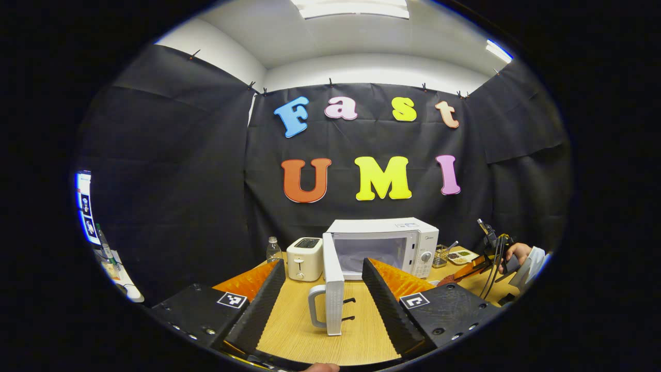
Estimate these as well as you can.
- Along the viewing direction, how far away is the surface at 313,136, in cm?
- The z-distance from the camera to the surface at 313,136 is 99 cm.
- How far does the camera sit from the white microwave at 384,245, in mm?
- In camera coordinates, the white microwave at 384,245 has a depth of 552 mm.
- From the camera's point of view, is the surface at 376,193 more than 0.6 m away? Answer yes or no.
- Yes
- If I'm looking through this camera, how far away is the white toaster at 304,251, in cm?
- The camera sees the white toaster at 304,251 at a depth of 52 cm.
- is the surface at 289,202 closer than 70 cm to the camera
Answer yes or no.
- No
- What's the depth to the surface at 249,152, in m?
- The z-distance from the camera to the surface at 249,152 is 0.95 m.
